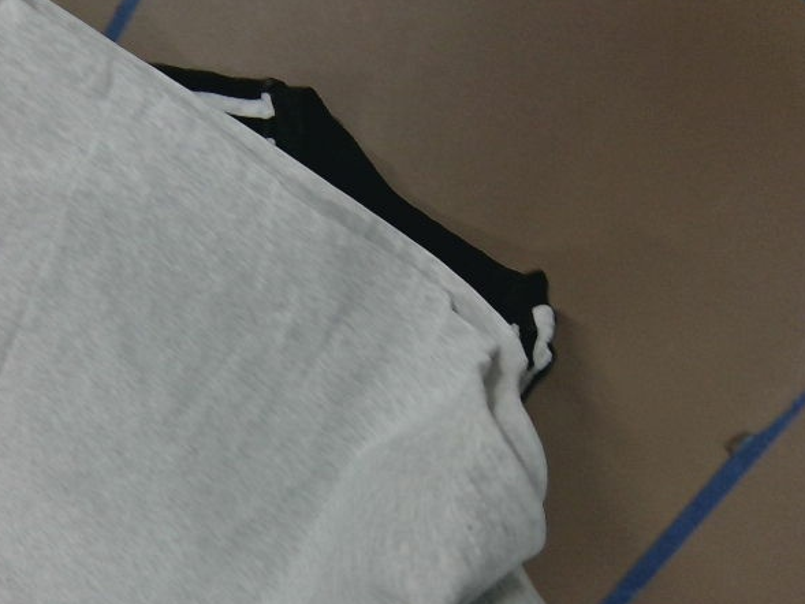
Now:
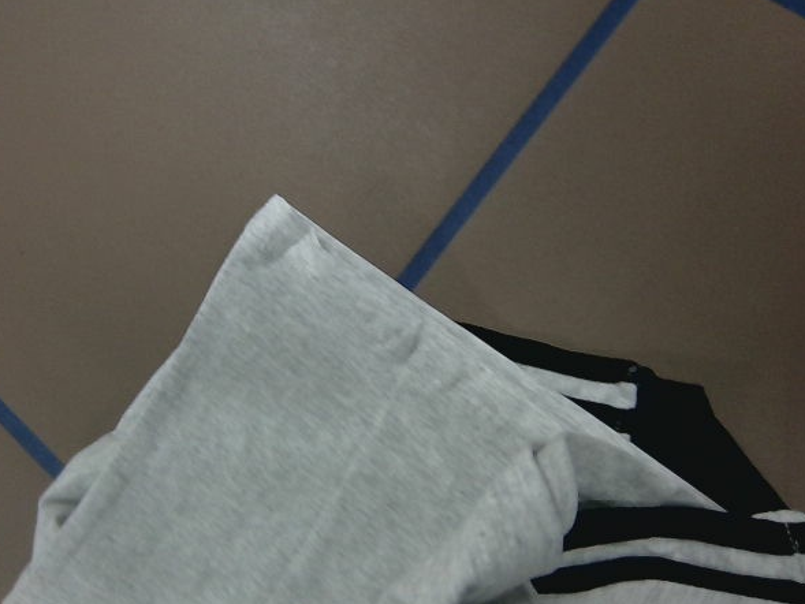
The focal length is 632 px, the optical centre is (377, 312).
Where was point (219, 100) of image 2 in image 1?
out of view
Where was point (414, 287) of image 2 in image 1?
[114, 37]
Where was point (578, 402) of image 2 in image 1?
[237, 117]
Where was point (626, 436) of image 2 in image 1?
[271, 140]
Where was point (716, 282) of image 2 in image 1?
[336, 5]
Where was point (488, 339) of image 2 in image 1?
[171, 74]
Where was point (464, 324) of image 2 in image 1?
[153, 64]
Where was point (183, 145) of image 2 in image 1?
out of view
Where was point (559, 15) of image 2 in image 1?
out of view
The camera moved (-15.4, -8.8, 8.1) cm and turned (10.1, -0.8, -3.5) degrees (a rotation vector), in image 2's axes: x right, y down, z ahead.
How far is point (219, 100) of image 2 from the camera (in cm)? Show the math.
Same point in image 1: out of view, so can't triangulate
Estimated depth ≈ 33.8 cm
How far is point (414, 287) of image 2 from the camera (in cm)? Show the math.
Same point in image 1: (114, 37)
Lens distortion: small
Without the rotation = (114, 37) rotated by (-10.1, 0.8, 3.5) degrees = (152, 148)
Parallax in x = 152 − 414 = -262 px
Pixels from centre = 152 − 377 = -225 px
Depth = (focal length × move right − pixels from centre × move ahead) ÷ parallax = (632 × (-15.4) − (-225) × 8.1) ÷ (-262) = (-9732.8 − (-1822.5)) ÷ (-262) = -7910.3 ÷ (-262) = 30.2 cm
